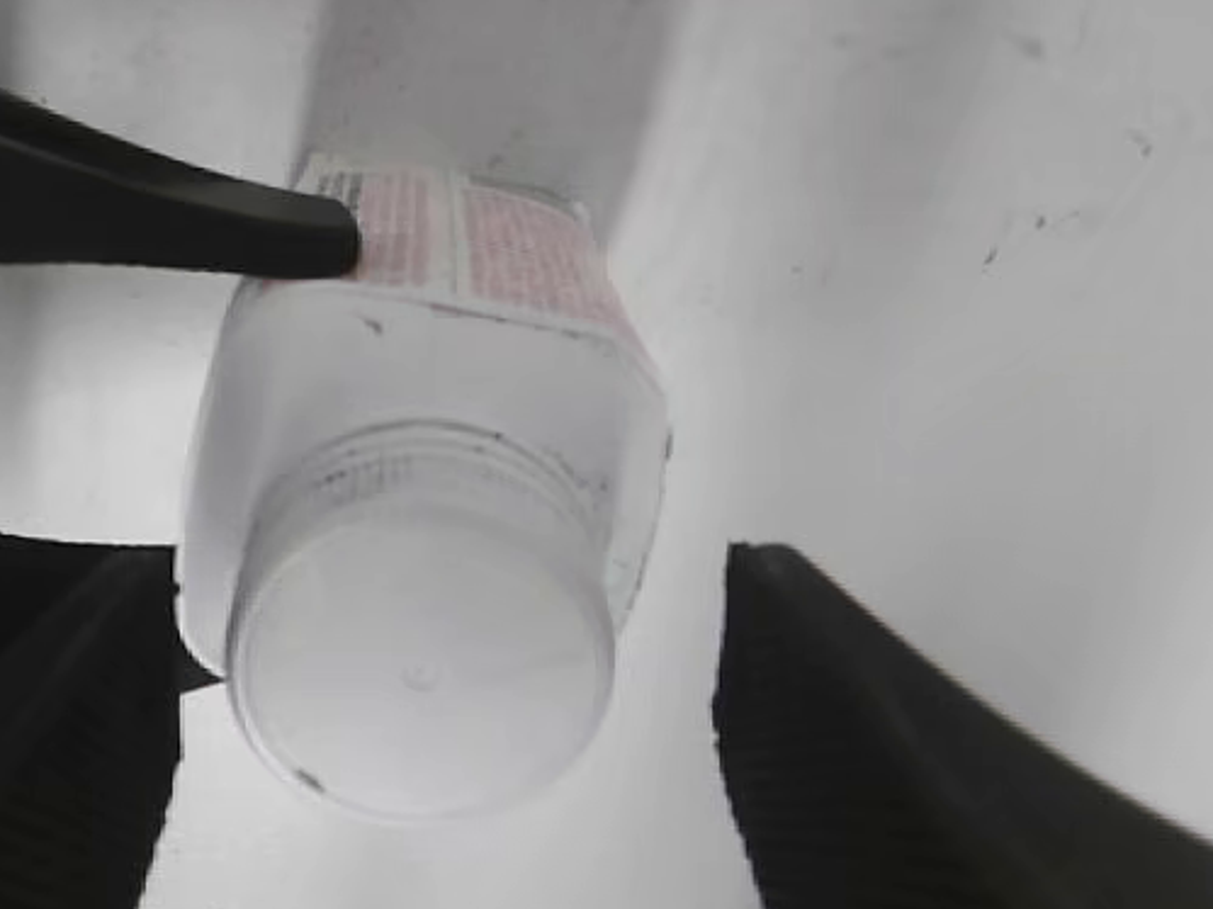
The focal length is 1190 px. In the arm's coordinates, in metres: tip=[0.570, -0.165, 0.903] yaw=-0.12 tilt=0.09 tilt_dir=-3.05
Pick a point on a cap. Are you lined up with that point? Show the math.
Cap: pixel (424, 676)
Going straight down, the gripper lands at: (451, 641)
Error right in the image: about -0.002 m
Error up in the image: about -0.001 m
Image right, in the arm's axes = (cos(yaw), sin(yaw)) = (cos(-0.12), sin(-0.12)) = (0.993, -0.120)
Image up, in the arm's axes = (-sin(yaw), cos(yaw)) = (0.120, 0.993)
Move = error right * image right + error up * image up = -0.002 * (0.993, -0.120) + (-0.001) * (0.120, 0.993) = (-0.002, -0.001) m
New position = tip + move = (0.570, -0.165) + (-0.002, -0.001) = (0.568, -0.166) m
Distance to move = sqrt((-0.002)^2 + (-0.001)^2) = 0.002 m
Lined up (within 0.02 m)? 0.002 < 0.02, so yes
